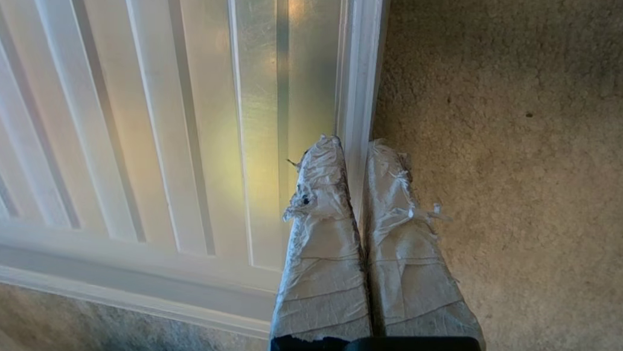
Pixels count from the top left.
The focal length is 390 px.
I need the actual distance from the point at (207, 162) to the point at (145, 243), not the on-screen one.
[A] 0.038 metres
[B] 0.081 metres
B
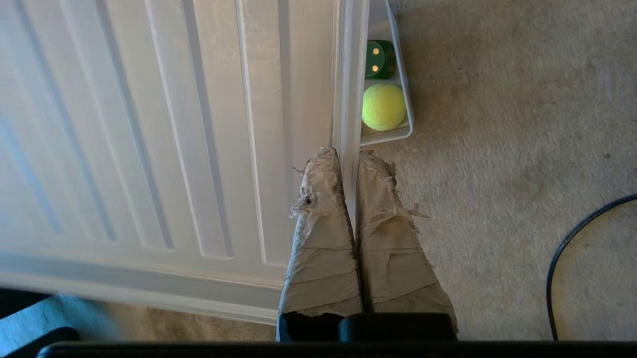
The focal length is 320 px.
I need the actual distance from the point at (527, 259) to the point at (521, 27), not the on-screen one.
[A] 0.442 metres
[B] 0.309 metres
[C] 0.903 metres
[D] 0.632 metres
B
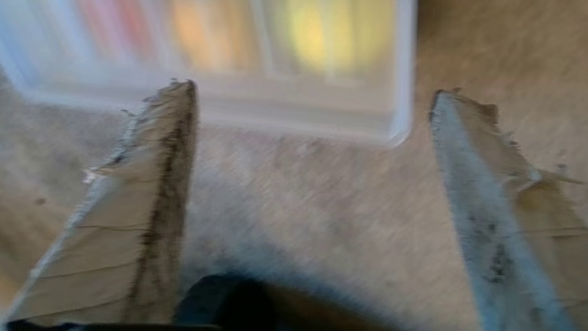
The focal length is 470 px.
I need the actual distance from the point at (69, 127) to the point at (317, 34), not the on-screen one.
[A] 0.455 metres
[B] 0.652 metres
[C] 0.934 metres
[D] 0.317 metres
D
